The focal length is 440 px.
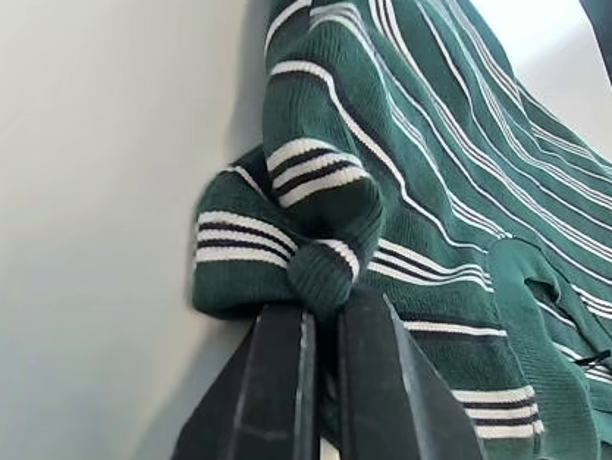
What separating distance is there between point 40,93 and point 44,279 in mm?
39

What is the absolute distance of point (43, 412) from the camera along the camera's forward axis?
0.07 meters

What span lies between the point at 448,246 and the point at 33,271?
109mm

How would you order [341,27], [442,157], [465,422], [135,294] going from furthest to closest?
[442,157] > [341,27] > [135,294] > [465,422]

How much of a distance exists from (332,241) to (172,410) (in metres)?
0.04

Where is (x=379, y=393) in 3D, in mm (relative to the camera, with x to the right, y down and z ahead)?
(10, 23, 61)

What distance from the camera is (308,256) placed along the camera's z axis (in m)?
0.09

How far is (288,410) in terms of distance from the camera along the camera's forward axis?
60 millimetres

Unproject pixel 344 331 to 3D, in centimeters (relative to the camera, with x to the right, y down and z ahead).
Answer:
(0.6, 1.7, 7.4)

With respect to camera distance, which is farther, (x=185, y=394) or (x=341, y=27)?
(x=341, y=27)

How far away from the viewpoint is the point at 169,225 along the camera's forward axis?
0.09m

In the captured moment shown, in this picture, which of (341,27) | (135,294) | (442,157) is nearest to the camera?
(135,294)

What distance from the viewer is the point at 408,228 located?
0.13m

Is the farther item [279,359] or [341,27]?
[341,27]

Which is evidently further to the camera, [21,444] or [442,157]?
[442,157]

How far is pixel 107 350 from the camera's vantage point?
7.9 centimetres

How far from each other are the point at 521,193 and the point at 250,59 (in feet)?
0.53

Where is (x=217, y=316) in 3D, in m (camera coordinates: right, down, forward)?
(-0.018, 0.018, 0.091)

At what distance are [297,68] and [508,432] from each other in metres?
0.10

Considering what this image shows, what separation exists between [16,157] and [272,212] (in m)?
0.05

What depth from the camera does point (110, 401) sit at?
0.08 meters

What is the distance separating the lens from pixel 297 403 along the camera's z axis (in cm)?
6.2

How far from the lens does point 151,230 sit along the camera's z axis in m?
0.09
